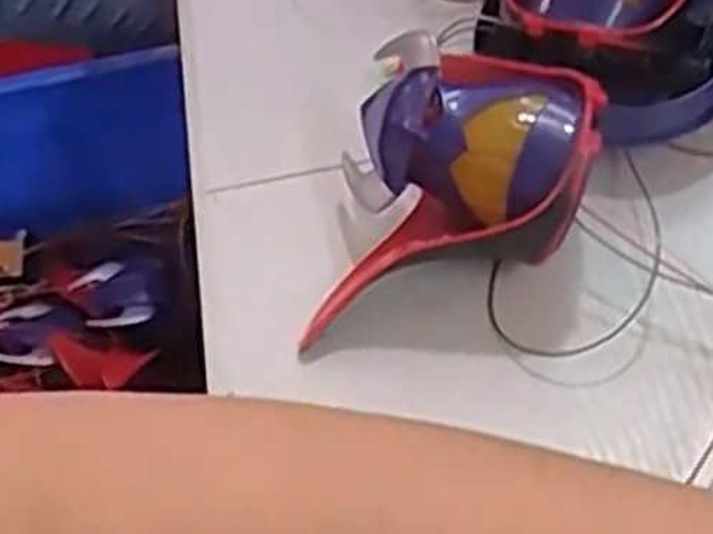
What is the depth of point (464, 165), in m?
0.337
